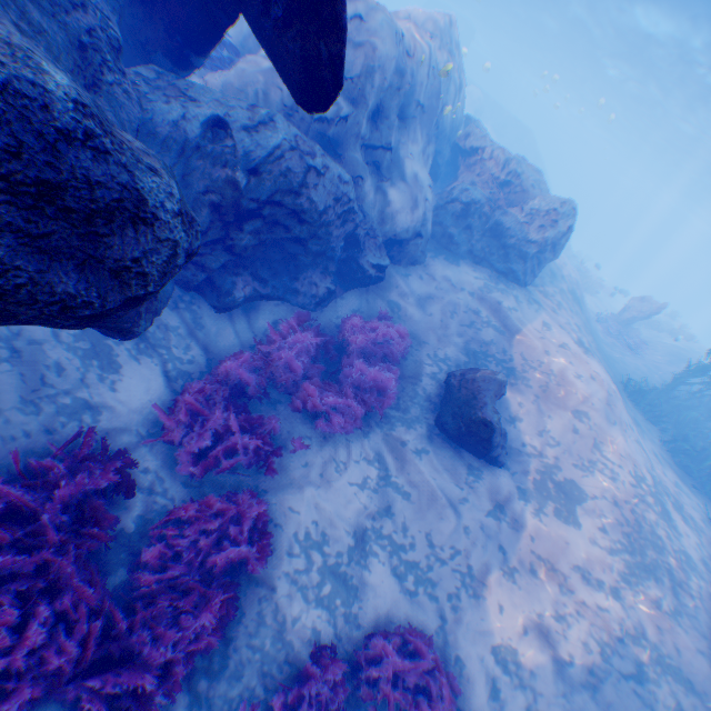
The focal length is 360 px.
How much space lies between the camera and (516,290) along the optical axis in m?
11.6

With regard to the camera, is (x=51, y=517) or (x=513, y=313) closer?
(x=51, y=517)

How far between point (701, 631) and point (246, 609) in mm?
8307

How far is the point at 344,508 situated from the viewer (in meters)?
6.32

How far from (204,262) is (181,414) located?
10.1 feet

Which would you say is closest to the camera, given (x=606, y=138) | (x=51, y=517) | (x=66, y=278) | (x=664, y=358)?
(x=66, y=278)

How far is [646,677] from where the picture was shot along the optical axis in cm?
586

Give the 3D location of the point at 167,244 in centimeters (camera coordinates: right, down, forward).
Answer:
(-161, -95, 304)

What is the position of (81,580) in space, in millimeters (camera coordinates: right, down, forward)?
(-2860, 2350, 3713)

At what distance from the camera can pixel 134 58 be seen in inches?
249

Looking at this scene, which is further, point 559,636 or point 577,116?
point 577,116

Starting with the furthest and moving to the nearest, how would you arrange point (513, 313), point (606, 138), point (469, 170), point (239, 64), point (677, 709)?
point (606, 138), point (469, 170), point (513, 313), point (239, 64), point (677, 709)

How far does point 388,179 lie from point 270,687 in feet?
34.9

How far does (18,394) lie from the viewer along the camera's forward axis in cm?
447

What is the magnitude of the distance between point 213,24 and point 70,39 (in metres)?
1.65

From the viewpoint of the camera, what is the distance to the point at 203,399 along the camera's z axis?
621 cm

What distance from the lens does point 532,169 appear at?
13516 millimetres

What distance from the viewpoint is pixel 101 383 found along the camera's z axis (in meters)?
5.51

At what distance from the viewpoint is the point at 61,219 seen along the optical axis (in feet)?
8.42

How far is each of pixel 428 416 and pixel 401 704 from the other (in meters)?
4.92

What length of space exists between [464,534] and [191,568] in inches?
186

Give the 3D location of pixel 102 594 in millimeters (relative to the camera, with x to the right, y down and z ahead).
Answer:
(-2635, 2496, 3707)

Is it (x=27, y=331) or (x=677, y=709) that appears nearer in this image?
(x=27, y=331)
